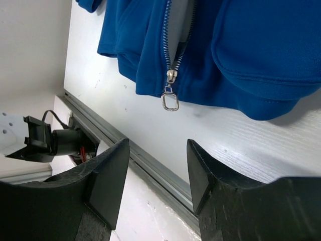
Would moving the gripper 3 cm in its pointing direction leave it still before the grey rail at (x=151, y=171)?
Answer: yes
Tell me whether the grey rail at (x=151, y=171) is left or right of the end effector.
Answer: left
